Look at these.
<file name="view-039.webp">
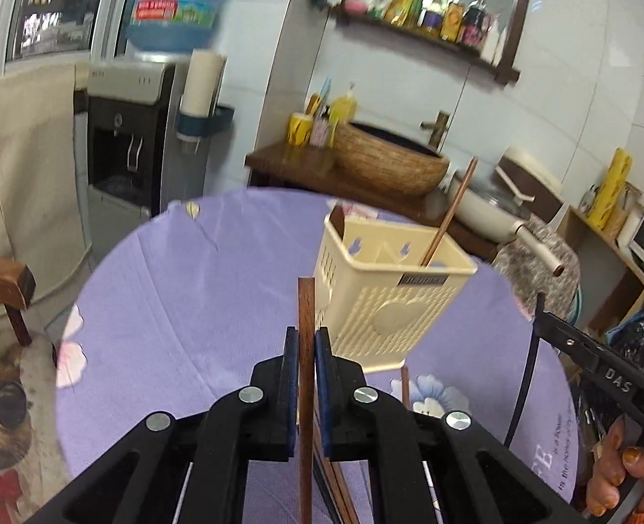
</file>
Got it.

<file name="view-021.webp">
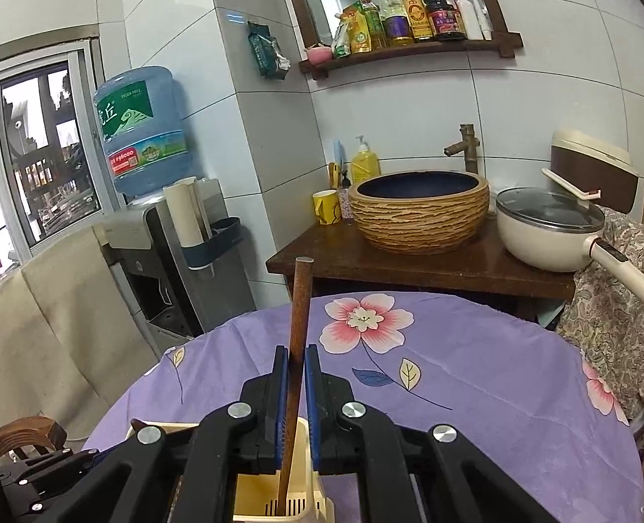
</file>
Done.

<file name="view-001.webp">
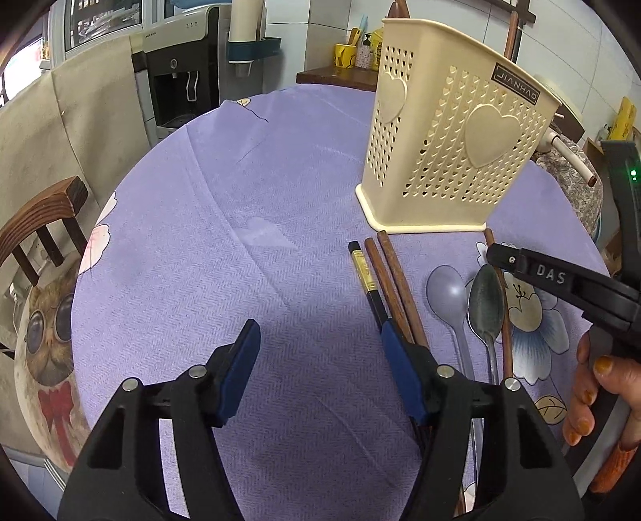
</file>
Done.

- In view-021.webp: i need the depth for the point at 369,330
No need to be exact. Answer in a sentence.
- Looking through the camera, the point at 369,330 is about 46 cm away.
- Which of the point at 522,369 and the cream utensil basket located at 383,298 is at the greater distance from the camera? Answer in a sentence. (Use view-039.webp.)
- Comparing how far the point at 522,369 and the cream utensil basket located at 383,298 are from the camera, the farther is the point at 522,369.
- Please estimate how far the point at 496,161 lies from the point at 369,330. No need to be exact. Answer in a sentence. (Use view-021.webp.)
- Going straight from the point at 496,161 to the point at 369,330 covers 75 cm.
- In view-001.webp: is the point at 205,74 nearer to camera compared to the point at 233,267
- no
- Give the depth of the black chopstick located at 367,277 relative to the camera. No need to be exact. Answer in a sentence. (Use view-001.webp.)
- The distance from the camera to the black chopstick located at 367,277 comes out to 16 cm.
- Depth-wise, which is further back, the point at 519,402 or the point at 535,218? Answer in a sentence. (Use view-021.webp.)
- From the camera's viewpoint, the farther of the point at 519,402 and the point at 535,218 is the point at 535,218.
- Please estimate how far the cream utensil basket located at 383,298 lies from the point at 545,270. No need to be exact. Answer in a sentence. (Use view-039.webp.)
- Taking depth into account, the cream utensil basket located at 383,298 and the point at 545,270 are 81 cm apart.
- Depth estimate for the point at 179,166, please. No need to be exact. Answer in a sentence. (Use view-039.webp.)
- The estimated depth of the point at 179,166 from the camera is 79 cm.
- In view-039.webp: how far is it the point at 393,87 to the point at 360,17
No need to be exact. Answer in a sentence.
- The Euclidean distance from the point at 393,87 to the point at 360,17 measures 31 cm.
